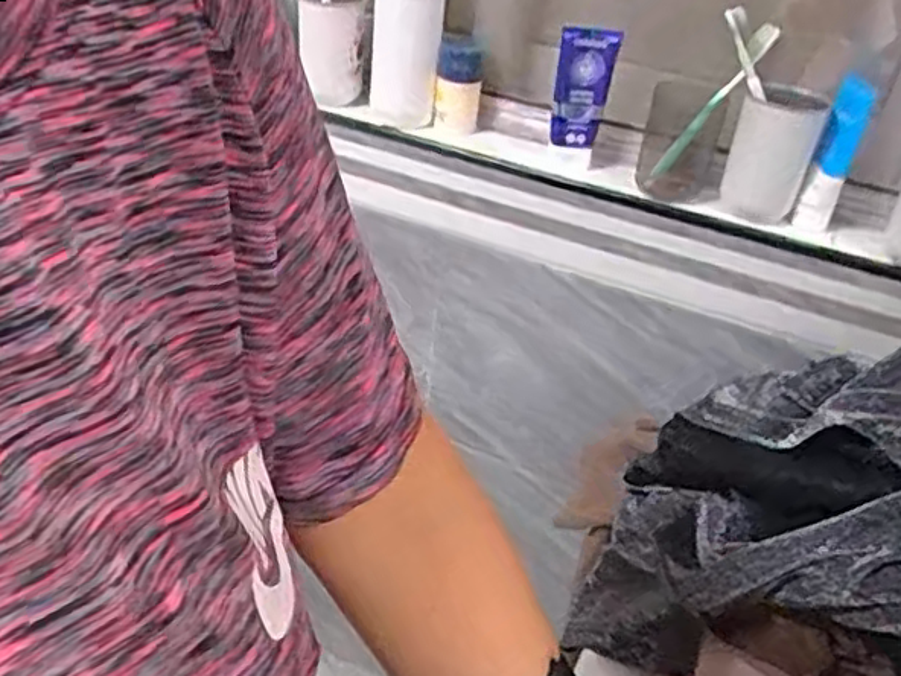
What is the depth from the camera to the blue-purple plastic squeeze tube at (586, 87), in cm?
87.5
